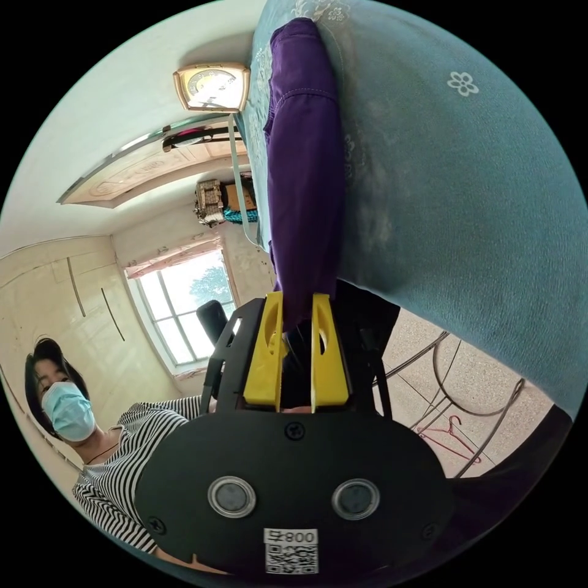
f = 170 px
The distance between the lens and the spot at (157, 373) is 339 cm.
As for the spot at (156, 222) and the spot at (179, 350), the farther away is the spot at (179, 350).
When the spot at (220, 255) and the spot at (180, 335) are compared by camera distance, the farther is the spot at (180, 335).
